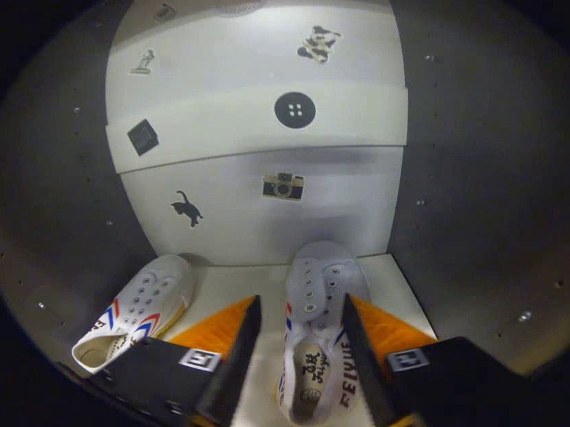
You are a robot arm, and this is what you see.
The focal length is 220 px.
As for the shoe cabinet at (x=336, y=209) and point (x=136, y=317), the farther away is the shoe cabinet at (x=336, y=209).
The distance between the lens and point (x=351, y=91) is 7.0 in.
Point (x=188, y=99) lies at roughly 7.3 in from the camera.
